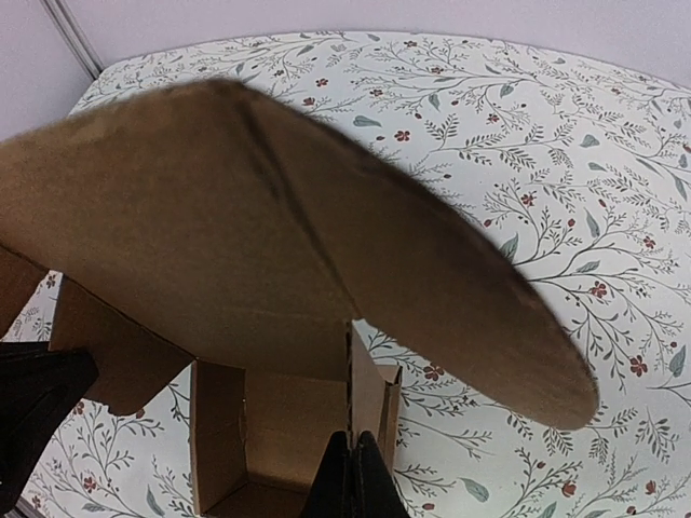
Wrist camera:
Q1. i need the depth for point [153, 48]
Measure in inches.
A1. 21.9 in

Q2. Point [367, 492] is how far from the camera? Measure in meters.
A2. 0.063 m

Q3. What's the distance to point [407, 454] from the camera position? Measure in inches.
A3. 9.1 in

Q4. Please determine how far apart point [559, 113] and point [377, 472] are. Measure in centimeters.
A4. 43.9 cm

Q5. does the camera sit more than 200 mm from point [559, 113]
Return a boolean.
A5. true

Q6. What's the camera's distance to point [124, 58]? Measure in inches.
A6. 22.8 in

